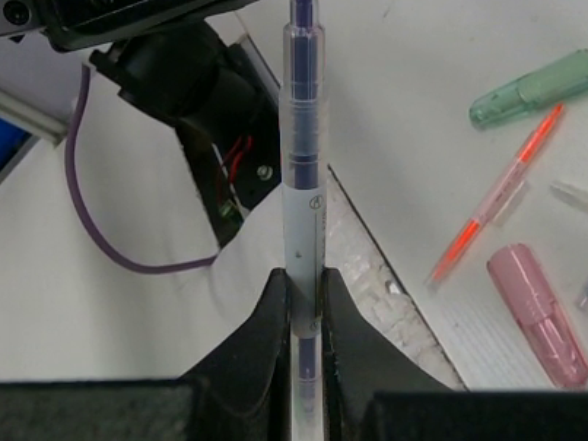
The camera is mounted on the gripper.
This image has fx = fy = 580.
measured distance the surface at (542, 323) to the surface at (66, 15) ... 28.2 centimeters
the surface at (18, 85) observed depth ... 74.3 centimeters
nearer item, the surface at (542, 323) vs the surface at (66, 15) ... the surface at (66, 15)
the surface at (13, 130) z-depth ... 99.4 centimeters
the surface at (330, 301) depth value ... 11.6 centimeters
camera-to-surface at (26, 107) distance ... 75.9 centimeters
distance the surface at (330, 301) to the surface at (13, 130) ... 101.9 centimeters
